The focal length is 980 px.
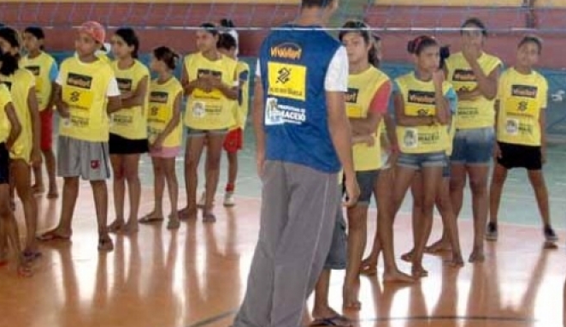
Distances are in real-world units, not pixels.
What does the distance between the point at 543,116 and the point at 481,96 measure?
611 millimetres

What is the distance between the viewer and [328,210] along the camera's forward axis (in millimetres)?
4479

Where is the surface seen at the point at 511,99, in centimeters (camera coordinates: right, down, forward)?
(160, -45, 689)

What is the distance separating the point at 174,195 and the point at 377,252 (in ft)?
6.35

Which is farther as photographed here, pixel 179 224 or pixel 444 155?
pixel 179 224

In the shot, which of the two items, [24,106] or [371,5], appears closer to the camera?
[24,106]

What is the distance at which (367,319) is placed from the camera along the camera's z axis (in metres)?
5.26

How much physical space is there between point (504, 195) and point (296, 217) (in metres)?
5.30

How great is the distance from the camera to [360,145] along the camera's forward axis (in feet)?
17.8

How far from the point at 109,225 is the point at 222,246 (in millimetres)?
1065

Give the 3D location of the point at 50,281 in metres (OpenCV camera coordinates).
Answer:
(-1.39, 0.70, 5.88)

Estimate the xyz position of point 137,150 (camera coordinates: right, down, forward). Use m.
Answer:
(-1.06, -0.10, 7.14)

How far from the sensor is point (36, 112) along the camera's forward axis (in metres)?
6.14

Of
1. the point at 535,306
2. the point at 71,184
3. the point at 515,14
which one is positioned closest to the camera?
the point at 535,306

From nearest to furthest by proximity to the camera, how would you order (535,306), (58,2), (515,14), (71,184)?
(535,306) < (71,184) < (515,14) < (58,2)

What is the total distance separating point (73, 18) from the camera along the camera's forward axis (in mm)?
16509

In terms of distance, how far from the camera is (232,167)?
8624 mm

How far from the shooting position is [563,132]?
1418 cm

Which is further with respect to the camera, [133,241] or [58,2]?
[58,2]

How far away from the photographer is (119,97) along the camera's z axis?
6.74 m

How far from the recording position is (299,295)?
446 centimetres

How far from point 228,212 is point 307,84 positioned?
4004 millimetres

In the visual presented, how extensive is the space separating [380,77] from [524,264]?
190 cm
